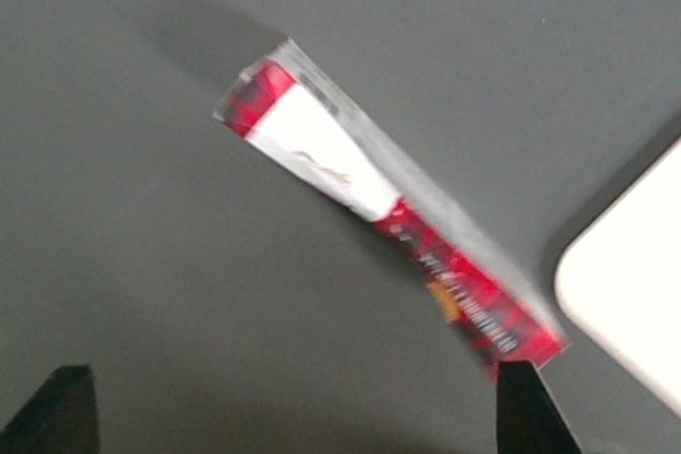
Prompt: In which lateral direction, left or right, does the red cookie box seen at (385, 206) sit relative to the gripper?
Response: right

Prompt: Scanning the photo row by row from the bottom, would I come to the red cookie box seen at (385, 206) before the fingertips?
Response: no

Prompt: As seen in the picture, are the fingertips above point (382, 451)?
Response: yes

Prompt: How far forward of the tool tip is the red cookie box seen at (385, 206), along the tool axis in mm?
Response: 183

